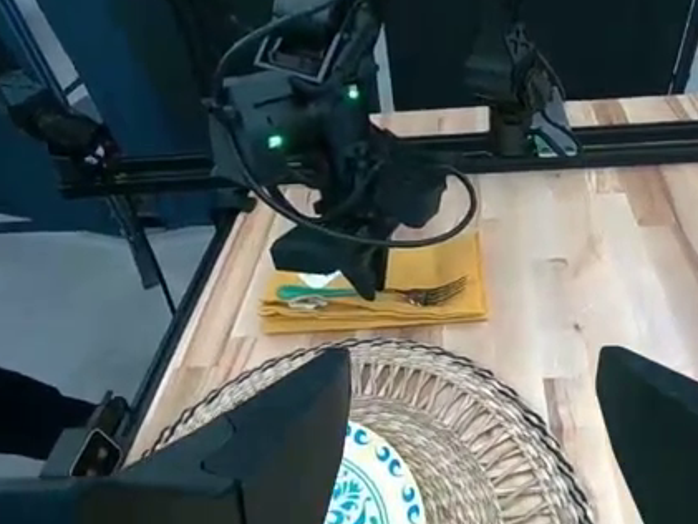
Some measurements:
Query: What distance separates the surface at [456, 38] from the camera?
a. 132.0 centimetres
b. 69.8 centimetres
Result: a
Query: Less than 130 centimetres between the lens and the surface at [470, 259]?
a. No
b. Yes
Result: b
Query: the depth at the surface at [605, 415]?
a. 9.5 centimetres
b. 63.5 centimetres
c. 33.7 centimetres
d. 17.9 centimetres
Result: a
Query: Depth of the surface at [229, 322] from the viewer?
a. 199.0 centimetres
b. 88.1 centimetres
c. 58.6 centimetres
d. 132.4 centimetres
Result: c
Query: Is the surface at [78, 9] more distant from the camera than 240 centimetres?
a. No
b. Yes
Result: a
